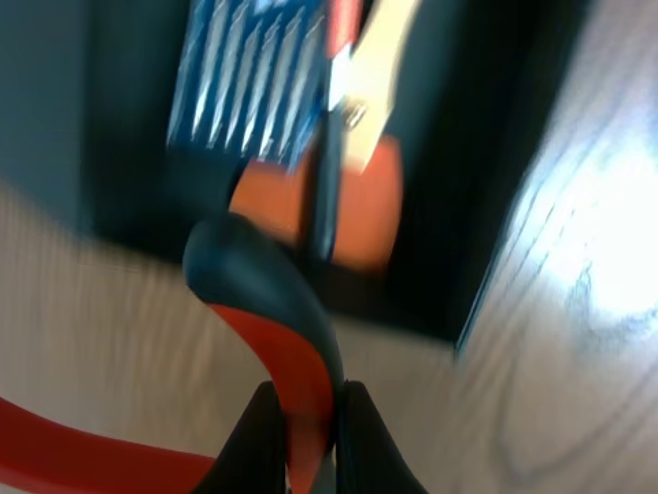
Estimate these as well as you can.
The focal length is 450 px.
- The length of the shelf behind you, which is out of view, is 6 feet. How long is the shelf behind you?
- The shelf behind me is 6 feet long.
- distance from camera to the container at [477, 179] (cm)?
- 24.7 cm.
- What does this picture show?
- A blurry close-up shows a dark gripper at a red and black curved object, with a dark container holding several utensil-like items behind it on a wood-grain surface.
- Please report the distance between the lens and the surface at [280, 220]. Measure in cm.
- 26.1 cm.
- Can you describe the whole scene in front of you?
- My dark gripper fingers are at the bottom of the view, at a curved object that is red and black, and another red curved piece is at the lower left. Beyond them is a dark container holding a blue ridged or slotted item, a tan piece, an orange rounded item and a thin red and dark piece. The container sits on a wood-grain surface with a bright glare on the right.
